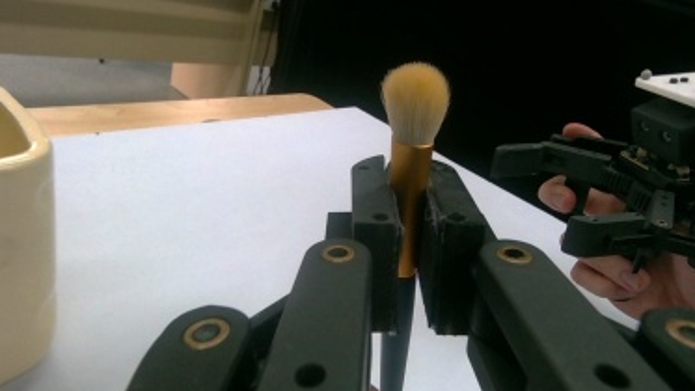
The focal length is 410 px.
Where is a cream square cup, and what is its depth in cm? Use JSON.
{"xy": [10, 183], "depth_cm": 12.9}
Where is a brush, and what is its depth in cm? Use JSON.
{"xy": [416, 88], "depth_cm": 8.9}
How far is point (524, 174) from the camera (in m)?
0.304
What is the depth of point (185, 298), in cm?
24.2
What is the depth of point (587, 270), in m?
0.287
